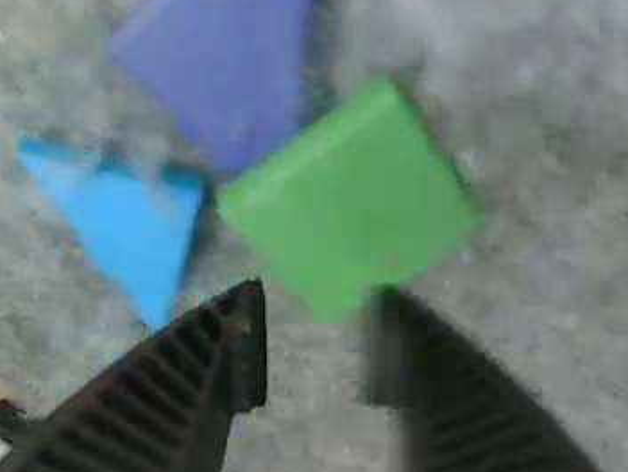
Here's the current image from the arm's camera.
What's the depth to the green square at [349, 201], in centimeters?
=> 13.9 centimeters, roughly.
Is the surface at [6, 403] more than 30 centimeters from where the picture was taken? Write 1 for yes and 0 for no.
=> 0
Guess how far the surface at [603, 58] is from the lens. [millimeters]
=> The surface at [603, 58] sits about 135 millimeters away.
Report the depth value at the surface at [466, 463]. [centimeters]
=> It's roughly 9.3 centimeters from the lens.
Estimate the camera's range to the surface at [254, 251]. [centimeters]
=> Roughly 15.8 centimeters.
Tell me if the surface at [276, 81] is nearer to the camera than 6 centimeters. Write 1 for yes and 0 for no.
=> 0
